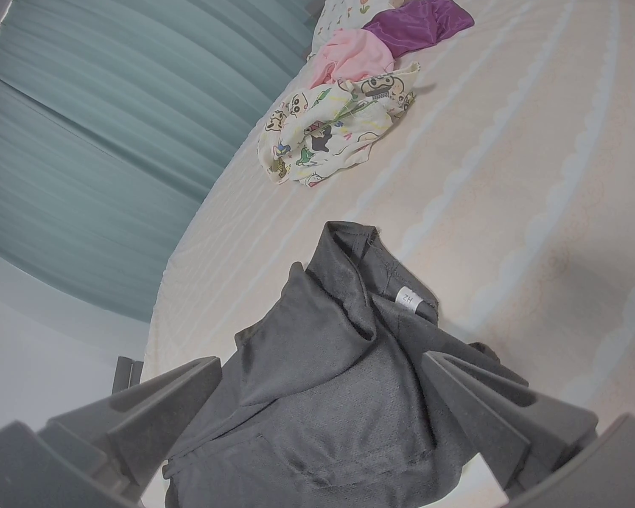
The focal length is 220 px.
1. Estimate the true distance between the spot at (x=411, y=60) and the spot at (x=426, y=200). Tell me briefly.
They're about 30.2 centimetres apart.
2. Identify the one closer to the camera: the spot at (x=411, y=60) or the spot at (x=186, y=189). Tell me briefly.
The spot at (x=411, y=60) is nearer the lens.
3. Given the spot at (x=479, y=197) and the spot at (x=149, y=128), return the one closer to the camera. Tell me briefly.
The spot at (x=479, y=197) is the nearer one.
4. What distance is there between the spot at (x=448, y=310) and the spot at (x=479, y=197)? Tell me briefly.
Close to 8.8 centimetres.
5. depth check: the spot at (x=448, y=310) vs the spot at (x=426, y=200), which is farther
Tell me briefly.
I'd go with the spot at (x=426, y=200).
6. Using depth, how far is the spot at (x=186, y=189) from the spot at (x=149, y=128)? Tell me briefly.
The distance is about 51.7 centimetres.
